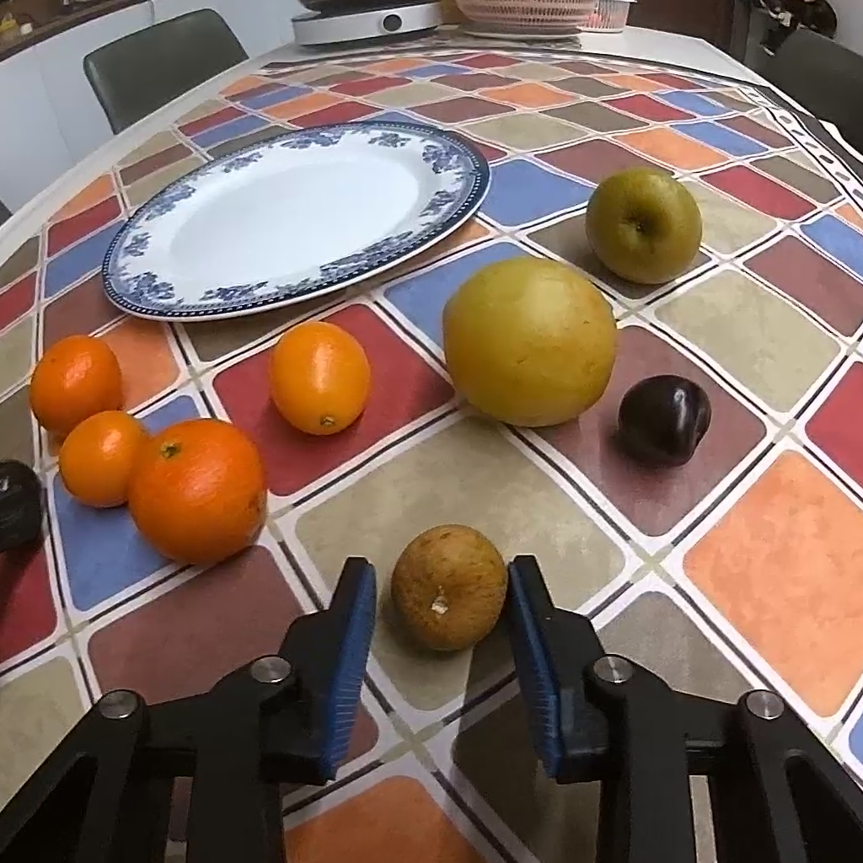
The real-world width of the small brown fruit is close to 1 inch.
The depth at the dark plum is 5 inches.
Of the blue-rimmed white plate and the green apple, the one sitting further away is the blue-rimmed white plate.
The distance from the camera to the yellow pear comes out to 5 inches.
